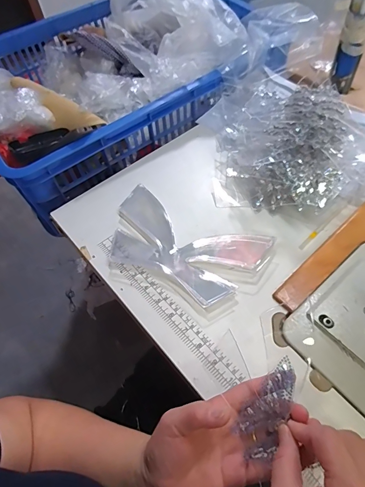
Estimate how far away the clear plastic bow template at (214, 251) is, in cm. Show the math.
Edge pixels: (118, 208), (263, 267)
Real size ≈ 21.6 cm
Size in pixels = sqrt((263 - 118)^2 + (267 - 208)^2) = 157 px
Focal length ≈ 330 px
Depth = focal length * real size / size in pixels = 330 * 21.6 / 157 = 45.4 cm
